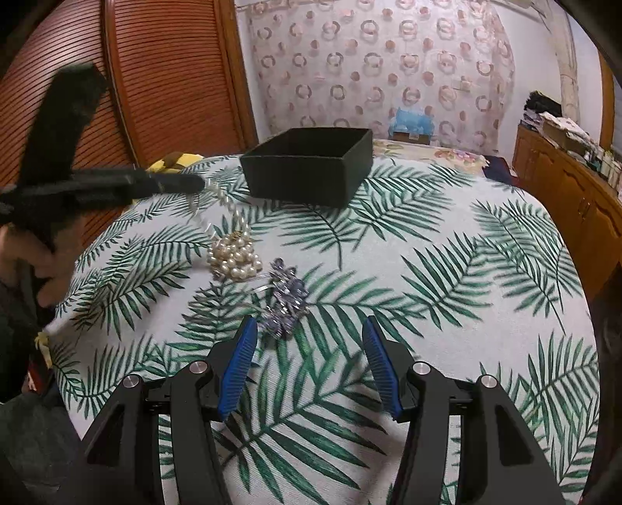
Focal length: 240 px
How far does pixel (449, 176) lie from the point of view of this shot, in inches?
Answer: about 10.7 inches
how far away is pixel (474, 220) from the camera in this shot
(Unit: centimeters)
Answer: about 20.6 centimeters
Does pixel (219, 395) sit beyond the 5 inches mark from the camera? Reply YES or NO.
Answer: NO
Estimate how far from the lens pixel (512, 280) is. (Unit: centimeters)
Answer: about 14.7 centimeters
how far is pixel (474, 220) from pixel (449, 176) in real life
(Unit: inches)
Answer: about 3.9 inches
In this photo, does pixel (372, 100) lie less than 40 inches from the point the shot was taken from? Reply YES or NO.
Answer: NO
